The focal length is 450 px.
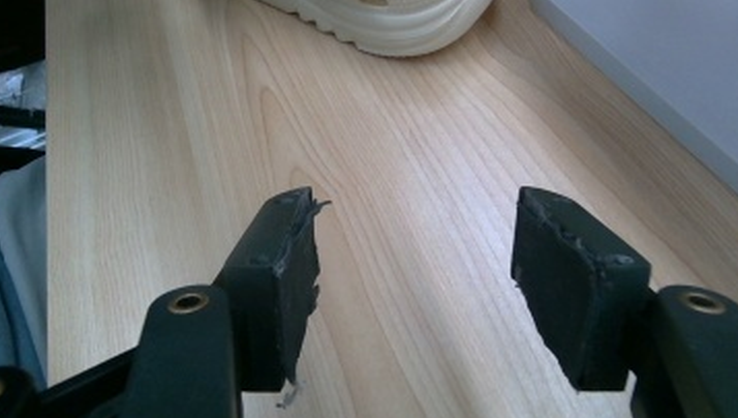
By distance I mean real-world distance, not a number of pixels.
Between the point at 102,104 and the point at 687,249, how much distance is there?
0.305m

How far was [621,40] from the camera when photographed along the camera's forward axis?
21.3 cm

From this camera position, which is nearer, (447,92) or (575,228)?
(575,228)

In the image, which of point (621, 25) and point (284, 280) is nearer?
point (284, 280)

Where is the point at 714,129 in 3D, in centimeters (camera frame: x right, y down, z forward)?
(14.5, -3.3, 18.3)

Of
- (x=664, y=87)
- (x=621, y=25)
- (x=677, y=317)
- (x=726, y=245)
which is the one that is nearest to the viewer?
(x=677, y=317)

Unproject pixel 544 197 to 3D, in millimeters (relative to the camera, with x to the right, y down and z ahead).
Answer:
(36, -2, 92)

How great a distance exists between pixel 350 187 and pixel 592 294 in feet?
0.482

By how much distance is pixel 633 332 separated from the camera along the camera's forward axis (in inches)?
2.84

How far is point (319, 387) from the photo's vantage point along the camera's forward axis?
17.1cm

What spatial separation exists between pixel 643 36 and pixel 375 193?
0.500 feet

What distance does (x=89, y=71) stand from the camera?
11.07 inches

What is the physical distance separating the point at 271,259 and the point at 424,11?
0.589ft

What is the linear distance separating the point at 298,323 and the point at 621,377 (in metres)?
0.057

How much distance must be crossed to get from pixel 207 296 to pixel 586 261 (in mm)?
61

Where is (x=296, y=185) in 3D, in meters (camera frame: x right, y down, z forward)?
(-0.034, -0.011, 0.215)

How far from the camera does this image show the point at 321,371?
0.174m

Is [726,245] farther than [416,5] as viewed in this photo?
No

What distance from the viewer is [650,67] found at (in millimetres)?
203

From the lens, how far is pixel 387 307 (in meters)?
0.181

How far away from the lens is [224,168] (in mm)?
227

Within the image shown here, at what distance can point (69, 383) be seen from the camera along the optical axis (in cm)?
6.4

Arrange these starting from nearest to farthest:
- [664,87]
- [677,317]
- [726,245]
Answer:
[677,317] < [726,245] < [664,87]
